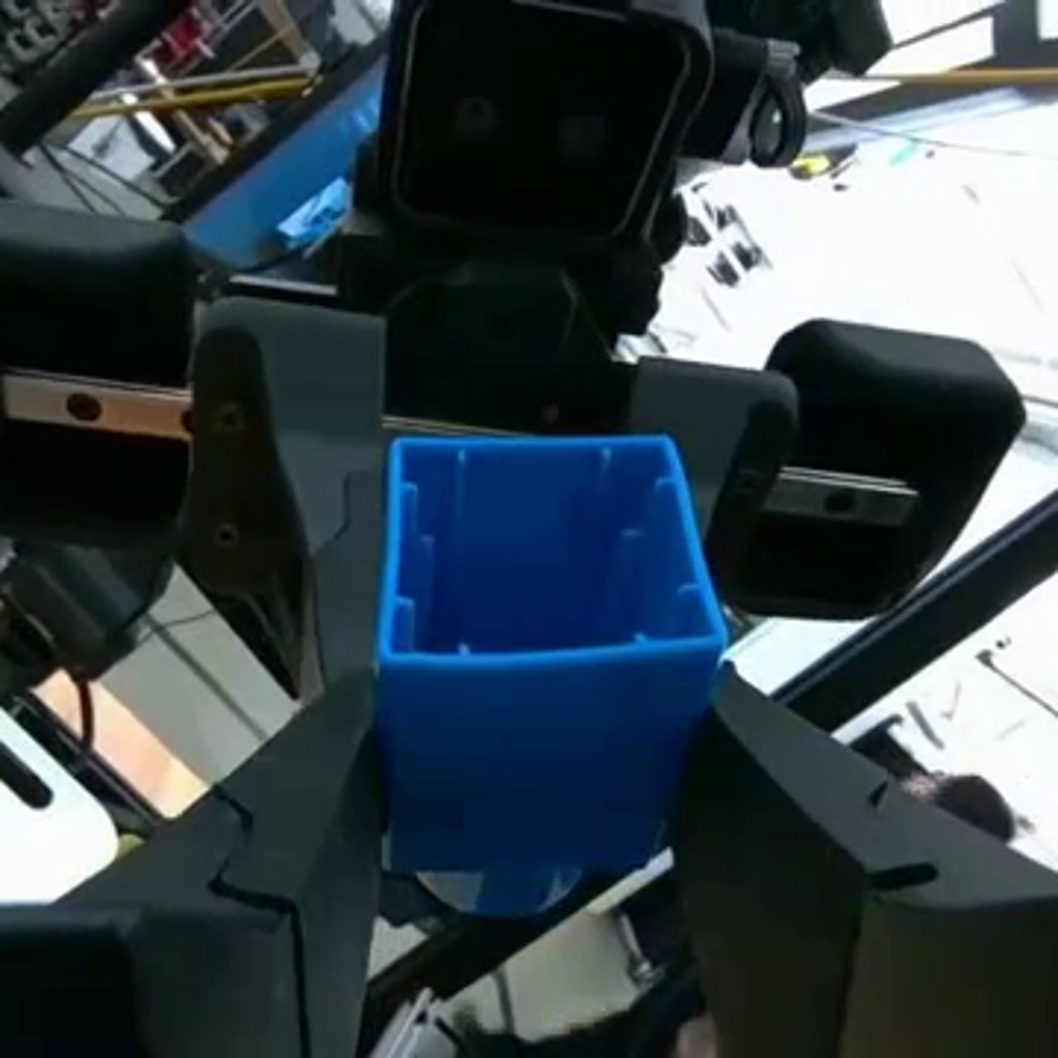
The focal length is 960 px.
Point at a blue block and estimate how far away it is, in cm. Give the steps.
Pixel: (551, 621)
Opposite edges: (552, 439), (552, 868)
Size in pixels = 868 - 439 = 429 px
True size ≈ 4.7 cm
Depth = focal length · true size / size in pixels = 960 · 4.7 / 429 = 10.5 cm
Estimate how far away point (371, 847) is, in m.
0.089
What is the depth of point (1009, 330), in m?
3.665
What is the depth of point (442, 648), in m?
0.114
